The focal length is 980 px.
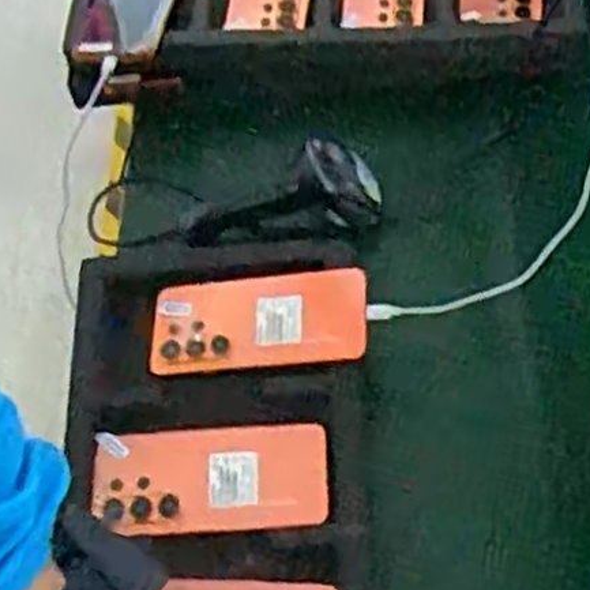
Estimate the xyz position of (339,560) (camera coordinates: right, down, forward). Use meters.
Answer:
(0.032, 0.188, 0.697)

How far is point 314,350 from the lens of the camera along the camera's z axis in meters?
0.752

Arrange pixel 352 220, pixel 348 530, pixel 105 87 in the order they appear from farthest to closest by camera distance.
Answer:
pixel 105 87 → pixel 352 220 → pixel 348 530

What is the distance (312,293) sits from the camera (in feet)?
2.540

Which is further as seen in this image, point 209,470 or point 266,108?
point 266,108

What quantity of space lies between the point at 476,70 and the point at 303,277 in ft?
0.989

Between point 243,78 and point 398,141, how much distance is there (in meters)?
0.161

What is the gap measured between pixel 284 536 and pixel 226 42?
478 millimetres

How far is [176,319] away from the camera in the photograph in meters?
0.789

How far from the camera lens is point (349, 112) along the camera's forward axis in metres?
0.936

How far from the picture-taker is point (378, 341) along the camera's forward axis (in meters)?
0.756

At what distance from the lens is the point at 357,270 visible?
2.532 ft

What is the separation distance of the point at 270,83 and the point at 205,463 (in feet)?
1.283

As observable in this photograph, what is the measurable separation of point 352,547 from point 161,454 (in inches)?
6.20

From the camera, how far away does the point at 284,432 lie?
0.744 metres

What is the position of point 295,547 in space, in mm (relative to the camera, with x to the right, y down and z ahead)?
(0, 180, 705)

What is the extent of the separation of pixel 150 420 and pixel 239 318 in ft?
0.346

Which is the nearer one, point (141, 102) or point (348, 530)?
point (348, 530)

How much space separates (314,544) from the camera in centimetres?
70.3

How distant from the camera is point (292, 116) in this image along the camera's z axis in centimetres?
93.9

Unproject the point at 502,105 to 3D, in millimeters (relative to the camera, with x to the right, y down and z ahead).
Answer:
(196, -179, 920)

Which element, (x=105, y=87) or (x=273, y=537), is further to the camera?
(x=105, y=87)

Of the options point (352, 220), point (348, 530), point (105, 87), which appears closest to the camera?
point (348, 530)
